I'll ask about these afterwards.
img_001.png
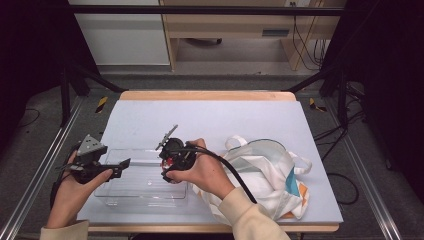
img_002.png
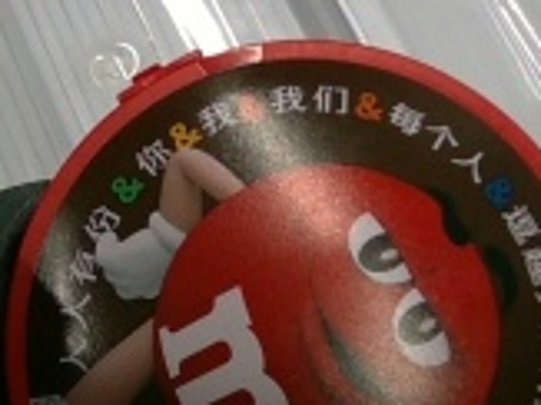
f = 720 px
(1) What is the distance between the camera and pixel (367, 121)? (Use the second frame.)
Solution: approximately 72 mm
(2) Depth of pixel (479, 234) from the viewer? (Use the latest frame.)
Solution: approximately 73 mm
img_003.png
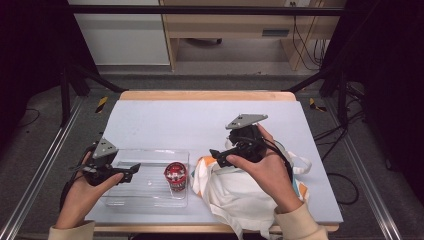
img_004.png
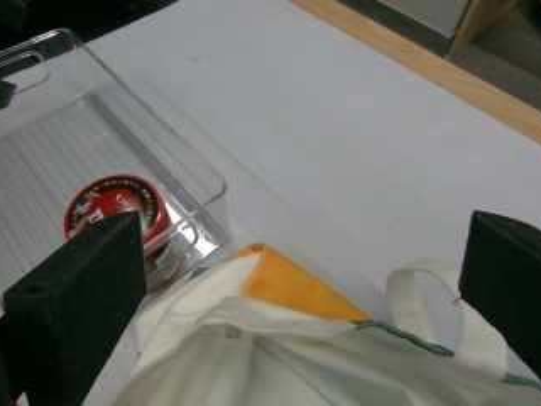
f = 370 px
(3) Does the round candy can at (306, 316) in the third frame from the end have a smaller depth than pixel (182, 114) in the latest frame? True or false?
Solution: true
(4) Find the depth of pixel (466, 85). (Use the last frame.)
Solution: approximately 459 mm
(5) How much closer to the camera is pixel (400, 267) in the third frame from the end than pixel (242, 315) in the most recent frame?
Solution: 136 mm
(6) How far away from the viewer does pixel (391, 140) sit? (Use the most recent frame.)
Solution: approximately 384 mm
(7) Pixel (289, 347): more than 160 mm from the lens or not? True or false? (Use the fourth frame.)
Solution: true
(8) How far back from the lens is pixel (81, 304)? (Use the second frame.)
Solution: approximately 71 mm
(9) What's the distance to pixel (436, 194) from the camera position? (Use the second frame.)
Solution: approximately 72 mm
